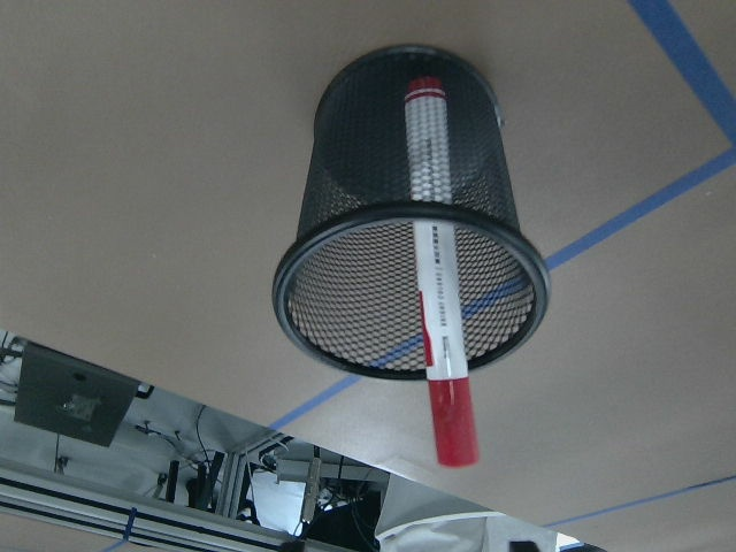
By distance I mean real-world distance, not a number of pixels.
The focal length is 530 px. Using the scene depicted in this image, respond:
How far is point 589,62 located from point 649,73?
27mm

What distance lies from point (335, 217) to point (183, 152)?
5.12 inches

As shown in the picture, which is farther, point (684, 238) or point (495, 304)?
point (684, 238)

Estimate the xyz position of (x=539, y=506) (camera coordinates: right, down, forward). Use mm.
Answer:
(184, 245, 571)

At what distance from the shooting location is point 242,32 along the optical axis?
207 mm

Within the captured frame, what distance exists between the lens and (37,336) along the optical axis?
339mm

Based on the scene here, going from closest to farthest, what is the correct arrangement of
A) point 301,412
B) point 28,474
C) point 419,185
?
point 419,185
point 301,412
point 28,474

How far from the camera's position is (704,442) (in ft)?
1.522

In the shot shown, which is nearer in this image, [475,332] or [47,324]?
[475,332]

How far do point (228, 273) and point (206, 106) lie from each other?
4.00 inches

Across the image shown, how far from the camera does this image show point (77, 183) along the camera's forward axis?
0.254m

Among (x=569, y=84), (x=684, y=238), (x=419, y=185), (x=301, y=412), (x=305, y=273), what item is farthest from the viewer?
(x=301, y=412)

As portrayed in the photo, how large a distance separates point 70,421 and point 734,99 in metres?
1.174

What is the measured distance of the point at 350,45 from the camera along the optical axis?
0.210m

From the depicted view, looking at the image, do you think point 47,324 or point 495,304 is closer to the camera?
point 495,304

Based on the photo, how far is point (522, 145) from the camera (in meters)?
0.244

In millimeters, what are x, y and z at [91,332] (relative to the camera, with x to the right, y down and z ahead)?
(-175, 35, 338)

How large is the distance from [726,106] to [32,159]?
0.311 m

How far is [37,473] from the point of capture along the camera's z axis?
0.669 metres

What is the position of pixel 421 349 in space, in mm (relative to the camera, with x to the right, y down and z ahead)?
(20, 27, 202)

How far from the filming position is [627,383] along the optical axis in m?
0.391

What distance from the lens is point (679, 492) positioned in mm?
548

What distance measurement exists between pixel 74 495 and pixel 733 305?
74.2 centimetres
